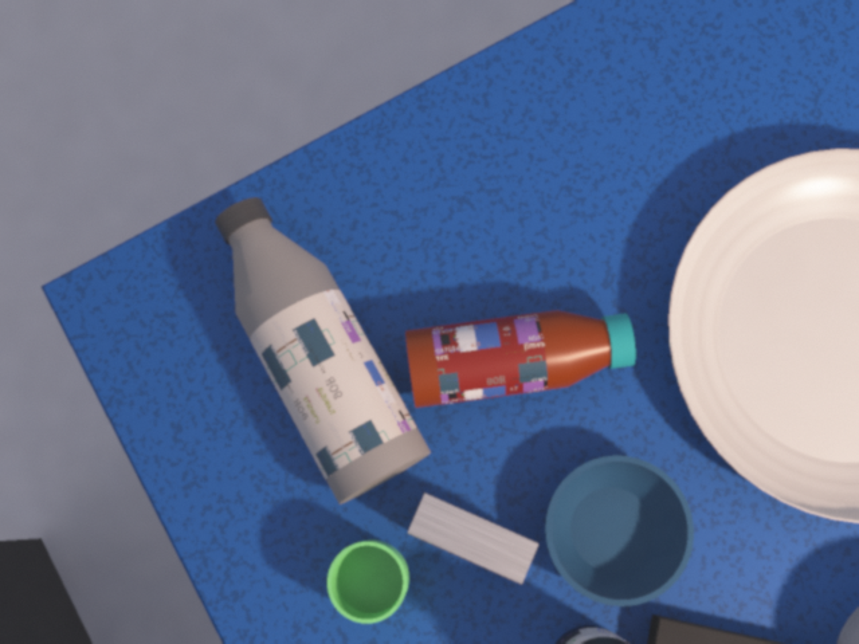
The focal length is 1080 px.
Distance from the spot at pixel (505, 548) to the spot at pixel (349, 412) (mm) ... 109 millimetres
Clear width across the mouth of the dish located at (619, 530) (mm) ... 74 millimetres
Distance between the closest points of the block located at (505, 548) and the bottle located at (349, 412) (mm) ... 18 millimetres
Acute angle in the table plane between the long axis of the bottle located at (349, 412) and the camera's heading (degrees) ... 26 degrees
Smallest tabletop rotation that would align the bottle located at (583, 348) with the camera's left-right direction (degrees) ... 8 degrees
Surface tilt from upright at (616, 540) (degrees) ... 90 degrees
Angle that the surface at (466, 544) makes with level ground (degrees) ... 0 degrees
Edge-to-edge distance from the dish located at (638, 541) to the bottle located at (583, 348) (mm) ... 43 millimetres
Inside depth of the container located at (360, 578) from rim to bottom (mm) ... 35 millimetres
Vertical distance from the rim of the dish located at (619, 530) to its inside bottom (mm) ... 27 millimetres
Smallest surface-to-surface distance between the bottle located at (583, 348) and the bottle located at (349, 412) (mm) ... 5 millimetres
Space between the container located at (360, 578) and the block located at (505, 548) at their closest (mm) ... 12 millimetres
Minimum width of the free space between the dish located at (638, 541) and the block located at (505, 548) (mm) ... 6 millimetres
